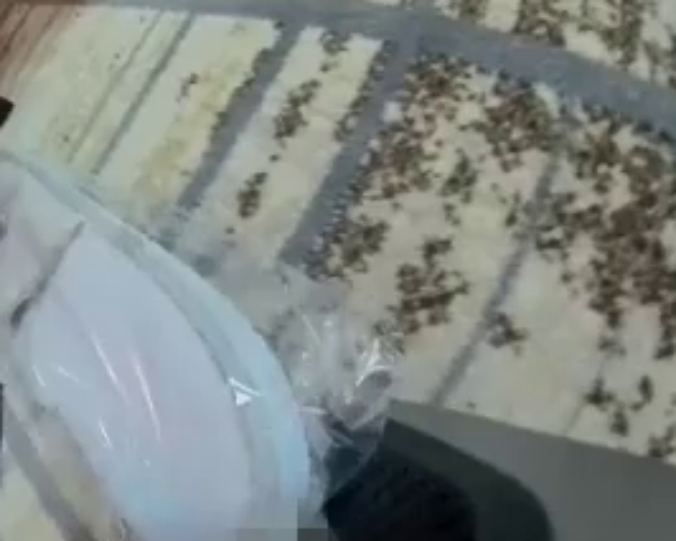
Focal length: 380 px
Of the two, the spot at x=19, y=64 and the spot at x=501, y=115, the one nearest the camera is the spot at x=501, y=115.
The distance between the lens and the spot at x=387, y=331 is 7.0 inches.
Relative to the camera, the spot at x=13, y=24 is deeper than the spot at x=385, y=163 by 4.8 inches.
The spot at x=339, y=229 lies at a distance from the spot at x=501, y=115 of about 3.7 inches.
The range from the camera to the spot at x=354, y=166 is 7.6 inches.
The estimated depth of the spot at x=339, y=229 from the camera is 7.4 inches.
